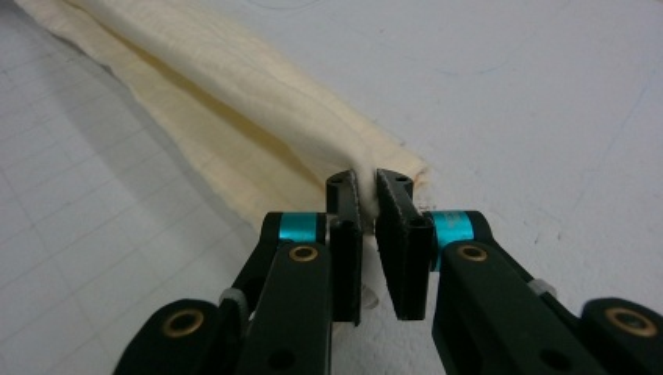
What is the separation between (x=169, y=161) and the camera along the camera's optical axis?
15.6 cm

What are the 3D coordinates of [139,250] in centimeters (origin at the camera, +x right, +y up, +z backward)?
(-7.3, -2.4, -12.9)

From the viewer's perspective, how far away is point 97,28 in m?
0.207

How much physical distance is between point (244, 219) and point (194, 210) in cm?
2.6

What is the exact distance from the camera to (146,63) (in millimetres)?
187

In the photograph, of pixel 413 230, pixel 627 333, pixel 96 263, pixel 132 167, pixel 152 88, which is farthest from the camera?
pixel 152 88

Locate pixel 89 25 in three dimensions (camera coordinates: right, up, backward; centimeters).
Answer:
(-14.9, 10.0, -20.9)

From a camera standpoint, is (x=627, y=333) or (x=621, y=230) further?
(x=621, y=230)

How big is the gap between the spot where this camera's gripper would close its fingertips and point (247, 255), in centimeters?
4.8

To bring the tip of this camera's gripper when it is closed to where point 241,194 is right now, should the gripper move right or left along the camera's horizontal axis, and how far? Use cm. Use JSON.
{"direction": "left", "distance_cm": 4.5}

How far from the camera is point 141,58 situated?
19.0 centimetres

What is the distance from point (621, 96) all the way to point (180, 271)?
0.808ft

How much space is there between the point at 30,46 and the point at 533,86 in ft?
0.999

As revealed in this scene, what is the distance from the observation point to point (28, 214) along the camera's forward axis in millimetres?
138

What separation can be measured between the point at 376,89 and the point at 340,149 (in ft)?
0.285

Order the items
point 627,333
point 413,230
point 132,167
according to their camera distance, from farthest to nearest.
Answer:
point 132,167 → point 413,230 → point 627,333

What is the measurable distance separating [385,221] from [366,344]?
48mm

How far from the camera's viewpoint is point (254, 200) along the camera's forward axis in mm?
133

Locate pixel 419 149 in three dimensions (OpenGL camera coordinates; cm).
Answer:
(4.3, 1.8, -16.4)

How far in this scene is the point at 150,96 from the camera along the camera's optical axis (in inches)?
6.95

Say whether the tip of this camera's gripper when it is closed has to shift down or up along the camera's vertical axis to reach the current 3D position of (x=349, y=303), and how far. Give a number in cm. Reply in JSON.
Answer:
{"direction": "down", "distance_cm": 2.1}

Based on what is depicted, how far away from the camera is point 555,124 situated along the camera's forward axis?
17.8cm

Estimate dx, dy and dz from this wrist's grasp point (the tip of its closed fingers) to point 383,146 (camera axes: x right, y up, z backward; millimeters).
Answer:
(16, 26, -50)

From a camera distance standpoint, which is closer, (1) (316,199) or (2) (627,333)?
(2) (627,333)

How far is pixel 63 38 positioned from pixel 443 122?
0.235 metres

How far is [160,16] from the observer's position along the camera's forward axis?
0.597 ft

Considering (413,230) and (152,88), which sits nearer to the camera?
(413,230)
